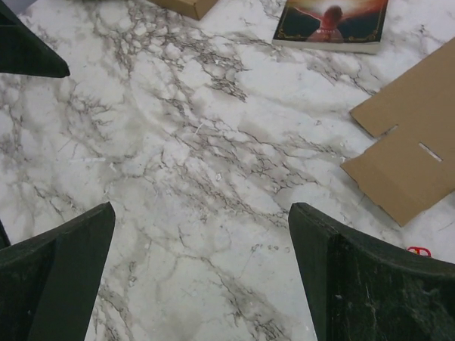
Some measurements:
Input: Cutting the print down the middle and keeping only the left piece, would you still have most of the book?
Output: No
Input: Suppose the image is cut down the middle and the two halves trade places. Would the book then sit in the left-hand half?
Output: Yes
